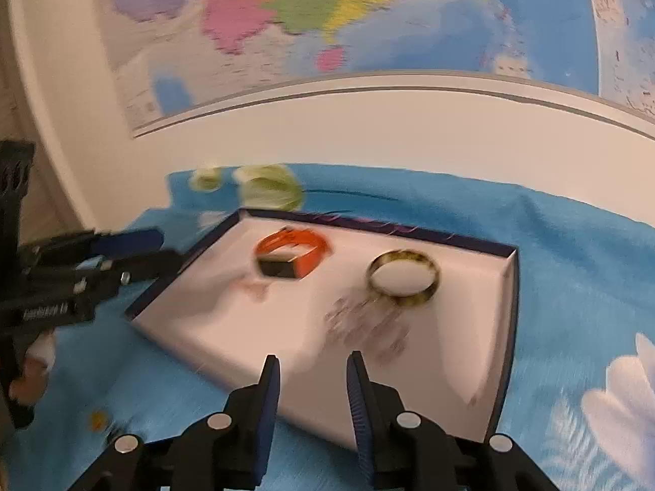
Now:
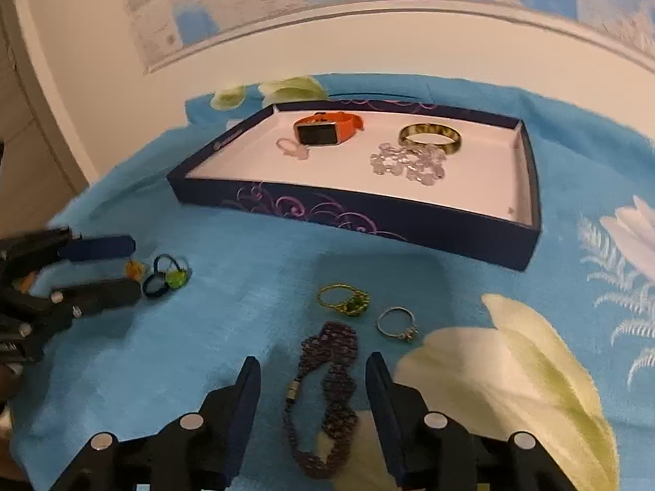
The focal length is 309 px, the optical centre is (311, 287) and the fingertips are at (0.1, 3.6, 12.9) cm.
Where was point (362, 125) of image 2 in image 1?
[331, 248]
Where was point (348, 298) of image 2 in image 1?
out of view
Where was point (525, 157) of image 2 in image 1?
[510, 303]
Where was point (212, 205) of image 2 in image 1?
[165, 355]
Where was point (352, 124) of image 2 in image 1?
[316, 252]
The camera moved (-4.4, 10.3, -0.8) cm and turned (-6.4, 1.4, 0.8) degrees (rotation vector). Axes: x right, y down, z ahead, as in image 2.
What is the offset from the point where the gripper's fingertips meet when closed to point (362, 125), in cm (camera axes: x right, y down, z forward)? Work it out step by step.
In image 1: (331, 248)
Lens distortion: too large to triangulate
Depth ≈ 29.0 cm
Right of the camera ≈ 5.4 cm
Down from the camera ≈ -17.0 cm
From the fingertips = (right, down, depth) - fingertips = (5.4, -17.0, 29.0) - (0.1, 3.6, 12.9) = (5.3, -20.6, 16.1) cm
Would the fingertips close on that exact spot? no
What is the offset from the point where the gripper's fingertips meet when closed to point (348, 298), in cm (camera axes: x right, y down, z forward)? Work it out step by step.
In image 1: out of view, so can't triangulate
Depth ≈ 15.8 cm
Right of the camera = (x - centre x) · depth / focal length = (348 - 311) · 15.8 / 309 = 1.9 cm
Down from the camera = (y - centre y) · depth / focal length = (298 - 287) · 15.8 / 309 = 0.6 cm
From the fingertips = (right, down, depth) - fingertips = (1.9, 0.6, 15.8) - (0.1, 3.6, 12.9) = (1.8, -3.0, 2.9) cm
Would the fingertips close on that exact spot? no
